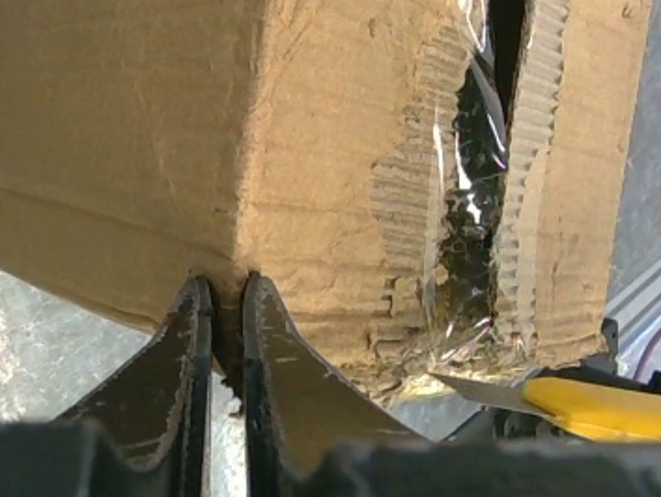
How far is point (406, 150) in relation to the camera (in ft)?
0.551

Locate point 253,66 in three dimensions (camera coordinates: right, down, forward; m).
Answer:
(-0.014, -0.034, 0.132)

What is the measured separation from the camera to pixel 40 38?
0.202 meters

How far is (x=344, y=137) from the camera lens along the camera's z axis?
15.2 centimetres

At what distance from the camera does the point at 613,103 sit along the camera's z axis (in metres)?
0.232

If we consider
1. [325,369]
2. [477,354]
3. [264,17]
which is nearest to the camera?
[325,369]

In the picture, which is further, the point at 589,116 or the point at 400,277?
the point at 589,116

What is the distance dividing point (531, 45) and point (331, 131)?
0.072 m

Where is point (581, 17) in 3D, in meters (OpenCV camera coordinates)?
(0.069, -0.064, 0.208)

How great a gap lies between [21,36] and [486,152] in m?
0.143

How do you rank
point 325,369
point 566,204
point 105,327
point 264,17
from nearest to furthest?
point 325,369 → point 264,17 → point 566,204 → point 105,327

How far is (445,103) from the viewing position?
6.88 inches

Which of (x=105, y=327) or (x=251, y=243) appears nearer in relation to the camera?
(x=251, y=243)

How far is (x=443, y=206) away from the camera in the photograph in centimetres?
18.2

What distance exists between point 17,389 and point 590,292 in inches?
8.64

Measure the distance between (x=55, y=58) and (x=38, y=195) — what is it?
1.53 inches

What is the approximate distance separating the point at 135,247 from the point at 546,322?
0.400 ft

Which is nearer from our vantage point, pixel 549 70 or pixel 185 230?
pixel 185 230

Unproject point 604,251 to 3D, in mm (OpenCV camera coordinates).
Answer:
(86, 0, 244)

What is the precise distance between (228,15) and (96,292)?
7.8cm

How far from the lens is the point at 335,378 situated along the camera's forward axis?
94mm

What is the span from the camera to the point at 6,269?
221mm

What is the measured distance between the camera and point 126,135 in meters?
0.163
